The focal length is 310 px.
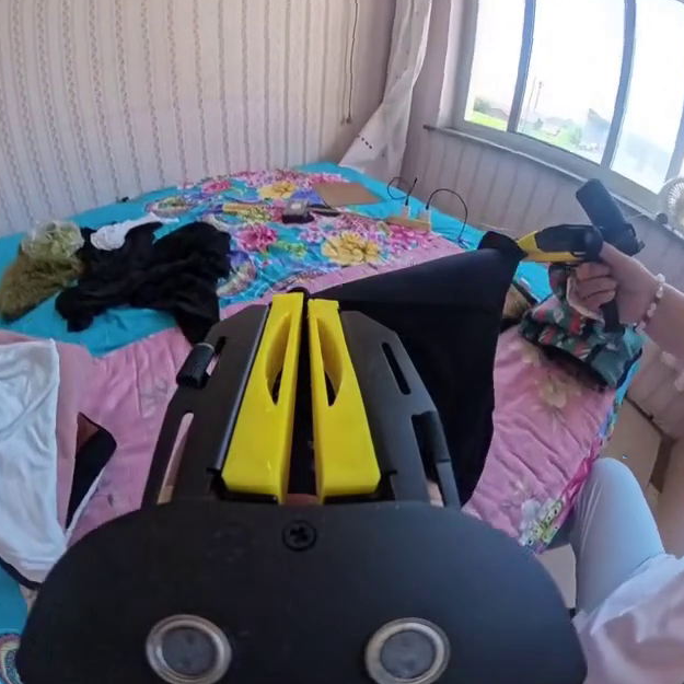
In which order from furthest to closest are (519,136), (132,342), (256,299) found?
(519,136), (256,299), (132,342)

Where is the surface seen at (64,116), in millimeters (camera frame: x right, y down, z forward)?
(-1373, -1063, 842)

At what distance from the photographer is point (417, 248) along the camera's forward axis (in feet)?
3.65

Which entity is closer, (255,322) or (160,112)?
(255,322)

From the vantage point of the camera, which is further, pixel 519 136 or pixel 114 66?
pixel 519 136

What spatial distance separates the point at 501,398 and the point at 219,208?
1.28 m

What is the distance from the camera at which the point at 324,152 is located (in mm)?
1869

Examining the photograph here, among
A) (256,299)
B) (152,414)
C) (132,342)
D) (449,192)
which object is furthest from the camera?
(449,192)

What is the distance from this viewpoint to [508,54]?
1.21 m

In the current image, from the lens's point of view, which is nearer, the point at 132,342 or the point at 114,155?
the point at 132,342

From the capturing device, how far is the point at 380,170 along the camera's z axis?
1.92m

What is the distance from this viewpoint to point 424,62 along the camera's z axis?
1.47 meters

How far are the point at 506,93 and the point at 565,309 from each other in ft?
5.61

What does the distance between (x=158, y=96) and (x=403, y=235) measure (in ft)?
4.78

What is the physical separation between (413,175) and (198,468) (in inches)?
95.75

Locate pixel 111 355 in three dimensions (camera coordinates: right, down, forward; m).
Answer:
(-0.544, 0.050, 0.611)

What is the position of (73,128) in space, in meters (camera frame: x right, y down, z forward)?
(-1.344, -1.022, 0.916)

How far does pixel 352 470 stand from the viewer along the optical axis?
0.224 feet

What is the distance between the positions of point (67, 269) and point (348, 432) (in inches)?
49.58

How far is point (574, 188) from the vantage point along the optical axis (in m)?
1.30

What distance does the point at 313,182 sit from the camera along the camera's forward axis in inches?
60.65

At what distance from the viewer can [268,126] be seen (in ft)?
5.07

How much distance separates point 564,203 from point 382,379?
1962mm
